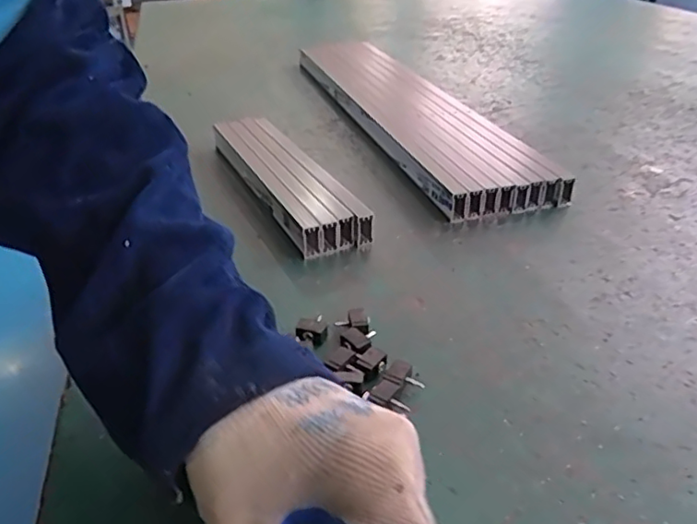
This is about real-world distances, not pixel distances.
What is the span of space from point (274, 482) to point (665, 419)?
0.799 ft

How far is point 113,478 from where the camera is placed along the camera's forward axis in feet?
0.989

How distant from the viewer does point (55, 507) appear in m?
0.284

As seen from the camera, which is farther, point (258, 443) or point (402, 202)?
point (402, 202)

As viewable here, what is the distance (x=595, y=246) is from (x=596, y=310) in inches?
3.72

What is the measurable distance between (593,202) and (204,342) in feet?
1.494

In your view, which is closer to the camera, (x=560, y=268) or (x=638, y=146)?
(x=560, y=268)

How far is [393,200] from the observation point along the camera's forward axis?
1.844 ft

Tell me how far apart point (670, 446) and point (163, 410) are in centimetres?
26.5

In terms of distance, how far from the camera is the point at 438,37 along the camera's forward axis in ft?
3.707

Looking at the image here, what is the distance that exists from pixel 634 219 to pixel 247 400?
44.5 cm

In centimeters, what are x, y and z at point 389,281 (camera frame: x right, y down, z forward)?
(3.2, 1.5, 45.1)

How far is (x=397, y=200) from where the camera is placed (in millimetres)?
563

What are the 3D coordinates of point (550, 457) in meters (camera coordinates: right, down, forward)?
(0.107, 0.103, 0.305)

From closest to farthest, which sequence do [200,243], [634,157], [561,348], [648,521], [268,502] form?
1. [268,502]
2. [200,243]
3. [648,521]
4. [561,348]
5. [634,157]

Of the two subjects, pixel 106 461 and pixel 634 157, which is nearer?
pixel 106 461

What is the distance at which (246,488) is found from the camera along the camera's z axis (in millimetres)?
190

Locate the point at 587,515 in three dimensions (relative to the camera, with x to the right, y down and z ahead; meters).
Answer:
(0.114, 0.121, 0.277)

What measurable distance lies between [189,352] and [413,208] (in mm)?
369

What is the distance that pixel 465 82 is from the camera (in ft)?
2.956

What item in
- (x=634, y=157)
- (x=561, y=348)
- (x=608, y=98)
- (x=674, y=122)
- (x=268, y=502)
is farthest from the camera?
(x=608, y=98)

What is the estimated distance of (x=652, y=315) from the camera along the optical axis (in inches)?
15.99

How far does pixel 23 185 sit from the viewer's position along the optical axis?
258 millimetres
